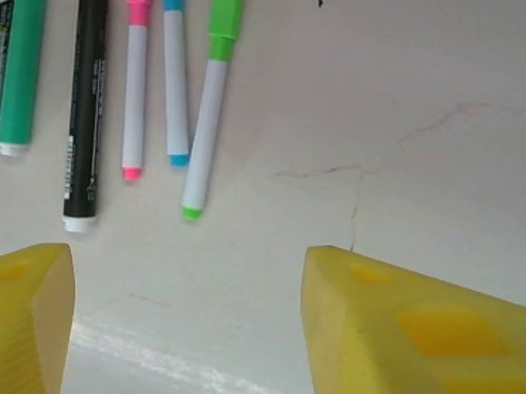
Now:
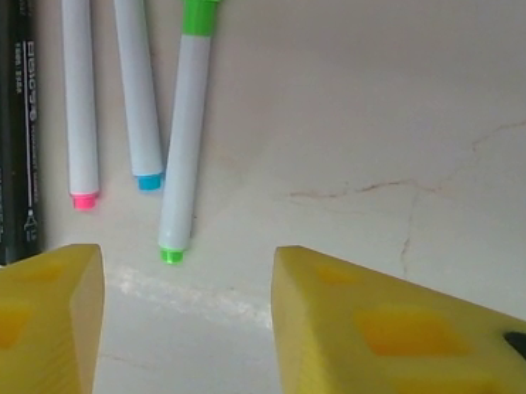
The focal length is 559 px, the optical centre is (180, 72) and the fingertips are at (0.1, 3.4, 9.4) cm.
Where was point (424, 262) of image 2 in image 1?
[368, 225]
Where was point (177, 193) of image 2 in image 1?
[198, 171]
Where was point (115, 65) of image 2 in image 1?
[161, 79]
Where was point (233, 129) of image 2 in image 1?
[239, 127]
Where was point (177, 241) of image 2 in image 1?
[196, 203]
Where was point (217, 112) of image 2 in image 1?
[229, 115]
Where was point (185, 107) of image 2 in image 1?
[207, 110]
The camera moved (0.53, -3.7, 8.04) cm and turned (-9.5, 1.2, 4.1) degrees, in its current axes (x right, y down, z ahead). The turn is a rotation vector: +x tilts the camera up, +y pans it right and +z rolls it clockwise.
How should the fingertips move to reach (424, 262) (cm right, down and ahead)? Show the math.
Match in image 1: (368, 225)
Lens distortion: small
Corrected for the turn = (368, 225) rotated by (9.5, -1.2, -4.1) degrees = (357, 115)
Parallax in y = 115 - 262 = -147 px
Pixels from centre = 115 - 72 = 43 px
Depth = (focal length * move down - pixels from centre * move ahead) / parallax = (559 * (-3.7) - 43 * 8.04) / (-147) = (-2068.3 - 345.72) / (-147) = -2414.02 / (-147) = 16.4 cm
Right of the camera = (x - centre x) * depth / focal length = (424 - 180) * 16.4 / 559 = 7.2 cm
Down from the camera = (y - centre y) * depth / focal length = (262 - 72) * 16.4 / 559 = 5.6 cm
From the fingertips = (right, down, depth) - fingertips = (7.2, 5.6, 16.4) - (0.1, 3.4, 9.4) = (7.1, 2.2, 7.0) cm
Would the fingertips close on that exact spot? no
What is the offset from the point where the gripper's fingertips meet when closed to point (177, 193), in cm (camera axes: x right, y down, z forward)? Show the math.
Match in image 1: (198, 171)
Lens distortion: small
Corrected for the turn = (198, 171) rotated by (9.5, -1.2, -4.1) degrees = (190, 76)
Parallax in y = 76 - 193 = -117 px
Pixels from centre = 76 - 72 = 4 px
Depth = (focal length * move down - pixels from centre * move ahead) / parallax = (559 * (-3.7) - 4 * 8.04) / (-117) = (-2068.3 - 32.16) / (-117) = -2100.46 / (-117) = 18.0 cm
Right of the camera = (x - centre x) * depth / focal length = (177 - 180) * 18.0 / 559 = -0.1 cm
Down from the camera = (y - centre y) * depth / focal length = (193 - 72) * 18.0 / 559 = 3.9 cm
From the fingertips = (right, down, depth) - fingertips = (-0.1, 3.9, 18.0) - (0.1, 3.4, 9.4) = (-0.2, 0.5, 8.6) cm
Would the fingertips close on that exact spot? no
